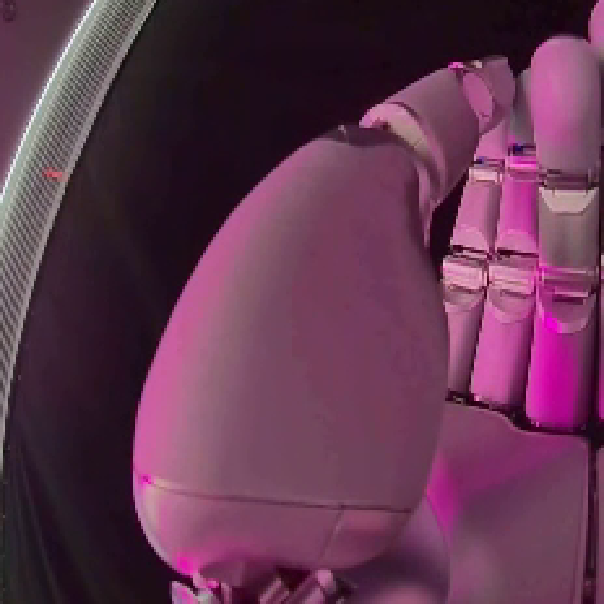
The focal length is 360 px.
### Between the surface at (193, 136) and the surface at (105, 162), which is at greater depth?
The surface at (105, 162).

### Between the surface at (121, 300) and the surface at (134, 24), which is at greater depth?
The surface at (134, 24).

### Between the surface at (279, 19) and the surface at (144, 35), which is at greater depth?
The surface at (144, 35).

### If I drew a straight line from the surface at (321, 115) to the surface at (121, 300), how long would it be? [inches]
~24.3 inches.

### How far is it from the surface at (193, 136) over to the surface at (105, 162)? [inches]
~17.4 inches.

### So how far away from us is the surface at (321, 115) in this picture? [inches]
~25.7 inches.

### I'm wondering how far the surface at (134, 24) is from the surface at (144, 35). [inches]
~4.8 inches.

